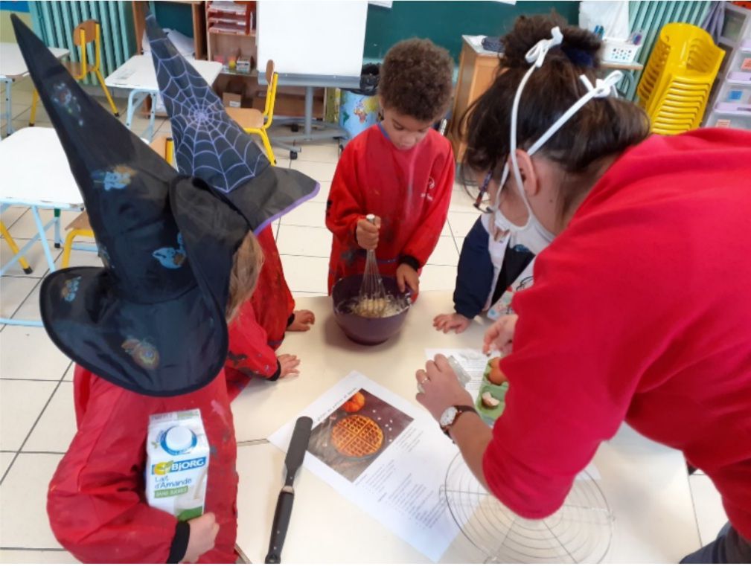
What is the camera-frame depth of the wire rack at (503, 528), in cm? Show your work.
Edges: (447, 505), (613, 521)
True size across the view ≈ 27.2 cm
Size in the image = √((613 - 447)² + (521 - 505)²) = 167 px
Focal length ≈ 520 px
Distance from the camera = focal length · true size / size in the image = 520 · 27.2 / 167 = 84.7 cm
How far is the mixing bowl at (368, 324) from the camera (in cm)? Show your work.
Edges: (332, 307), (409, 307)
True size across the view ≈ 16.6 cm
Size in the image = 409 - 332 = 77 px
Distance from the camera = focal length · true size / size in the image = 520 · 16.6 / 77 = 112.1 cm
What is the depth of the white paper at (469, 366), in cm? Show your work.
Edges: (425, 350), (478, 394)
True size across the view ≈ 15.4 cm
Size in the image = √((478 - 425)² + (394 - 350)²) = 69 px
Distance from the camera = focal length · true size / size in the image = 520 · 15.4 / 69 = 116.1 cm
